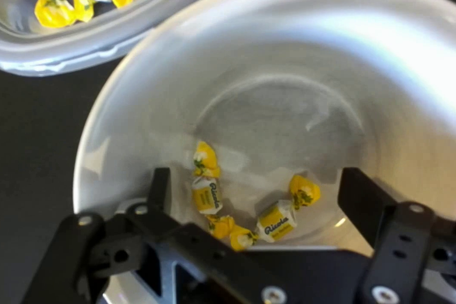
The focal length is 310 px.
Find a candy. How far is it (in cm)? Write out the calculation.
Pixel: (277, 223)
Edge pixels: (259, 235), (293, 208)
Span in the image = √((293 − 259)² + (235 − 208)²) = 43 px
Actual span ≈ 2.5 cm
Depth = focal length × actual span ÷ span in the image = 310 × 2.5 ÷ 43 = 18.0 cm
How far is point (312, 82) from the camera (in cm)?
16.3
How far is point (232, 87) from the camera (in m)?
0.168
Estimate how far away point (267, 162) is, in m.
0.182
